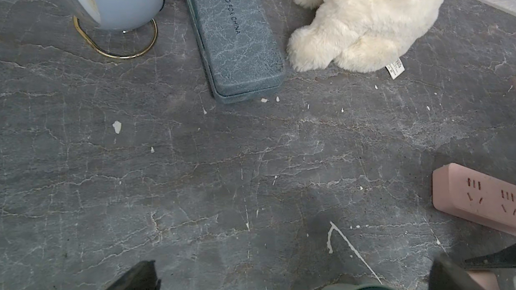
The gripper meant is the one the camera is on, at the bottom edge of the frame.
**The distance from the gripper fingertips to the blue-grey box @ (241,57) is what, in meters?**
roughly 0.194 m

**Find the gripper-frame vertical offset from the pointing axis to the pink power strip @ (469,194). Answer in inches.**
down 3.9 in

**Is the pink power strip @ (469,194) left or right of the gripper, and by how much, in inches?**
right 7.0 in

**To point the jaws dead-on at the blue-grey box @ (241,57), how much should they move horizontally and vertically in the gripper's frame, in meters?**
left 0.045 m; up 0.022 m

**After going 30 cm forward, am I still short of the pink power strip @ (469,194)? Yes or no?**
no

